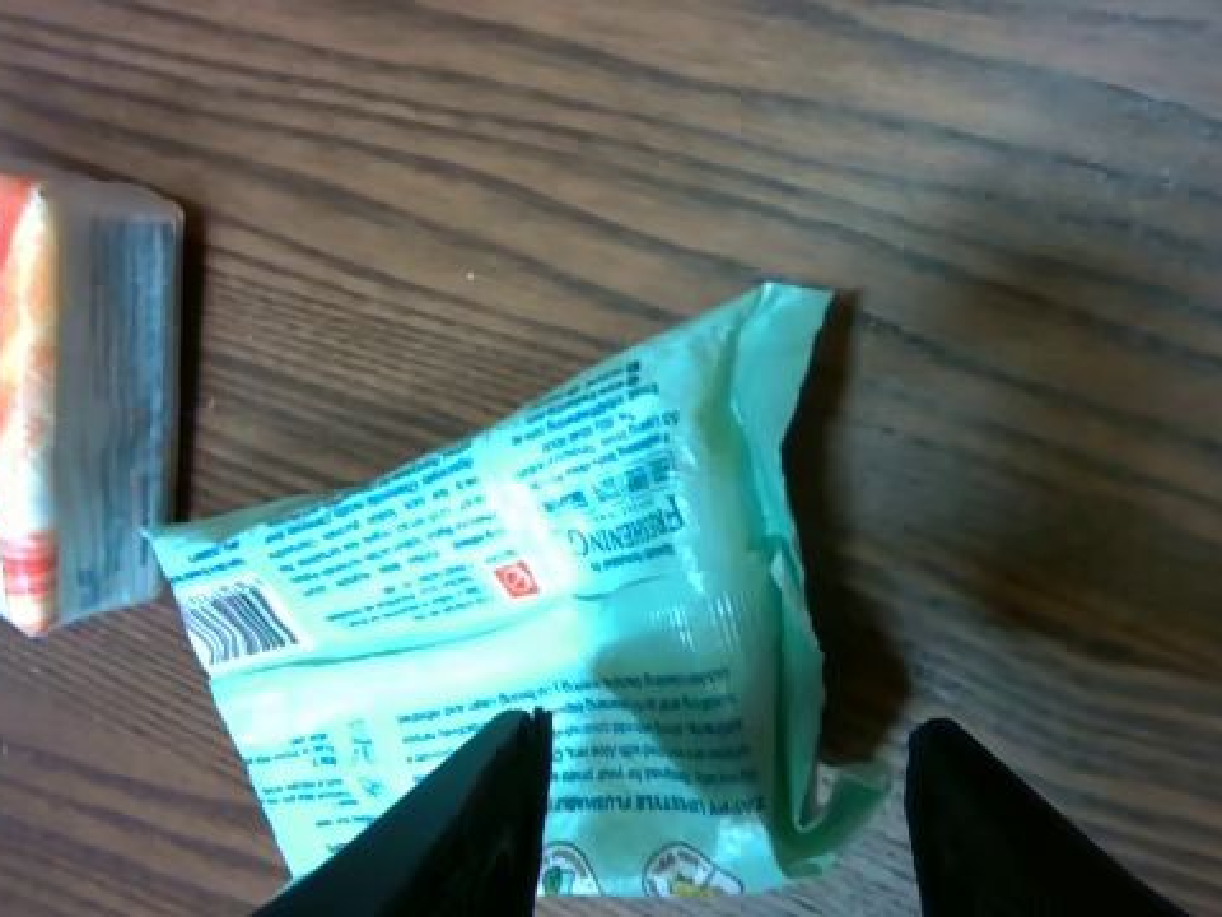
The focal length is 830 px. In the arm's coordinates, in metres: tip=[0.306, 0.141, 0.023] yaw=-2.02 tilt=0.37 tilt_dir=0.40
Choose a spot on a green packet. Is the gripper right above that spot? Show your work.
Green packet: at (556, 571)
Going straight down, the gripper lands at: (745, 733)
Offset right in the picture ≈ -0.026 m
Offset up in the picture ≈ 0.017 m
Picture right, in the arm's axes = (cos(yaw), sin(yaw)) = (cos(-2.02), sin(-2.02)) = (-0.434, -0.901)
Picture up, in the arm's axes = (-sin(yaw), cos(yaw)) = (0.901, -0.434)
Move = offset right · picture right + offset up · picture up = -0.026 · (-0.434, -0.901) + 0.017 · (0.901, -0.434) = (0.027, 0.016) m
New position = tip + move = (0.306, 0.141) + (0.027, 0.016) = (0.333, 0.157) m
Length of the move = √(0.027² + 0.016²) = 0.031 m
Lined up (within 0.02 m)? 0.031 ≥ 0.02, so no
